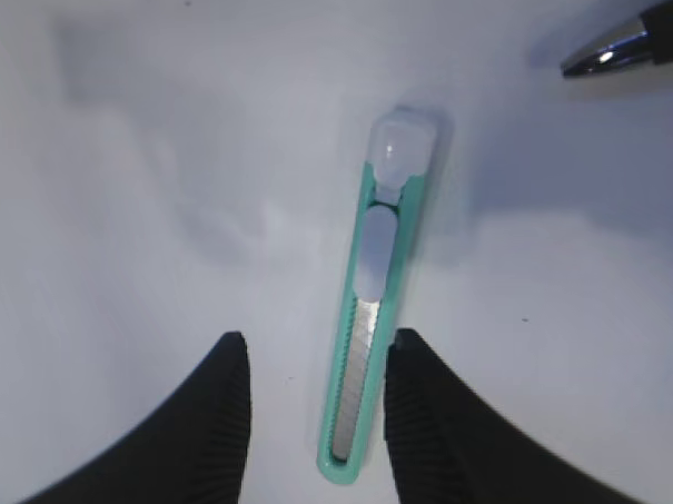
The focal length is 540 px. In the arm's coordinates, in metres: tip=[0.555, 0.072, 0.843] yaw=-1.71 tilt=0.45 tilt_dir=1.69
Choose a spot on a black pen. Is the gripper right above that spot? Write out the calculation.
Black pen: at (642, 41)
Going straight down, the gripper lands at: (362, 269)
Gap right in the image ≈ 0.051 m
Gap up in the image ≈ 0.061 m
Image right, in the arm's axes = (cos(yaw), sin(yaw)) = (cos(-1.71), sin(-1.71)) = (-0.139, -0.990)
Image up, in the arm's axes = (-sin(yaw), cos(yaw)) = (0.990, -0.139)
Move = gap right × image right + gap up × image up = 0.051 × (-0.139, -0.990) + 0.061 × (0.990, -0.139) = (0.053, -0.059) m
Target = tip + move = (0.555, 0.072) + (0.053, -0.059) = (0.608, 0.013) m
Distance to move = √(0.053² + (-0.059)²) = 0.079 m
Lined up (within 0.02 m)? 0.079 ≥ 0.02, so no
